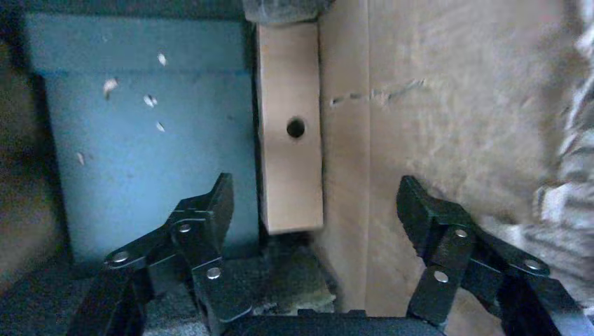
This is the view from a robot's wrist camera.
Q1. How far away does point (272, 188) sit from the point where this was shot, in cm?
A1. Approximately 27.1 centimetres.

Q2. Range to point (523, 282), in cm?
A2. Depth: 8.8 centimetres.

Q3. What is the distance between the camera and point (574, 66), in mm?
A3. I'd estimate 93 millimetres.

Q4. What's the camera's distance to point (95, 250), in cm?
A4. About 27.8 centimetres.

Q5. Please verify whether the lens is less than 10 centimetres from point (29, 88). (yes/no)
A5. no

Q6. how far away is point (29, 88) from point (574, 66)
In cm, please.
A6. It's about 35.2 centimetres.

